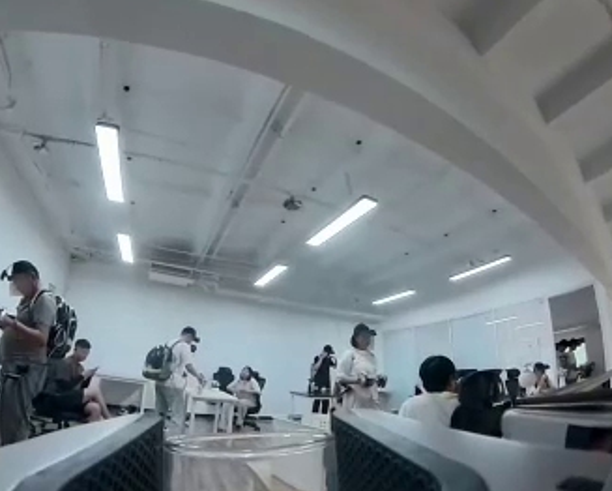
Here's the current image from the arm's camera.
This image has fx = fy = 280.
How far do you reckon the surface at (343, 83) is from the surface at (141, 98)? A rough figure will do. 2.3m
How far do you reckon the surface at (238, 119) is from the surface at (178, 102)? A rough figure will do. 0.6m
How far do you reckon the surface at (206, 30) is from the surface at (279, 253)? A rough figure will do. 5.4m
Let me know the depth of the surface at (281, 57). A rough figure will do. 0.9m
Tell me the distance between the camera and the surface at (343, 83). A rough figure will do. 1.1m
Measured from the camera, is the surface at (206, 30) farther than the surface at (238, 119)? True or false? false
How far back from the lens is the surface at (141, 98)? A rough figure will do. 2.3m
From where the camera stands, is the surface at (178, 102) or the surface at (279, 253) closer? the surface at (178, 102)
